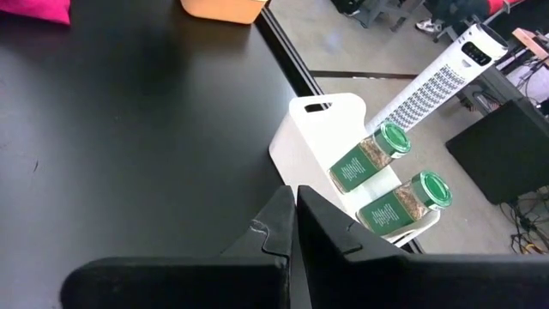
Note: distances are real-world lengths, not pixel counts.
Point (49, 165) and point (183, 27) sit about 295 mm from each other.
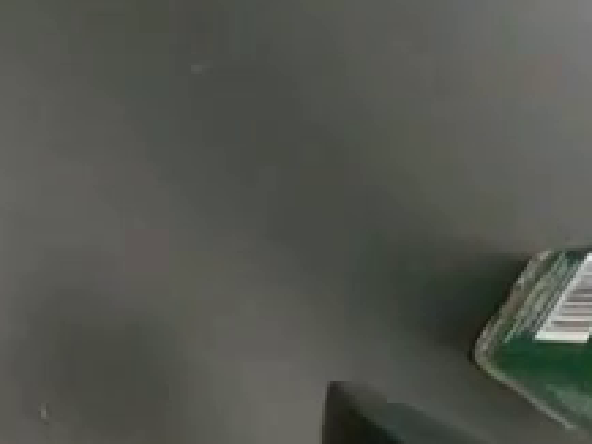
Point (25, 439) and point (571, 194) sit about 187 mm from each other.
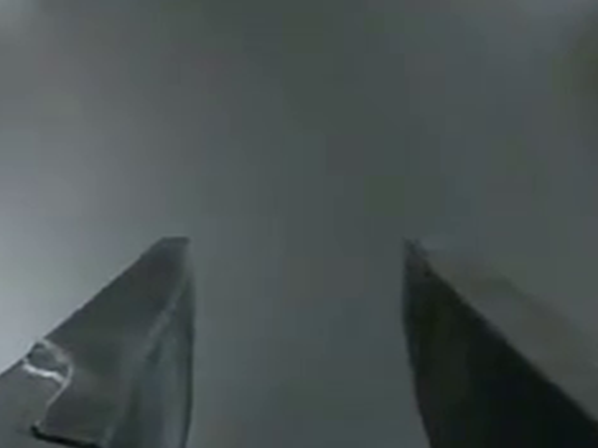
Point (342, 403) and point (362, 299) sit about 34 mm from each other.
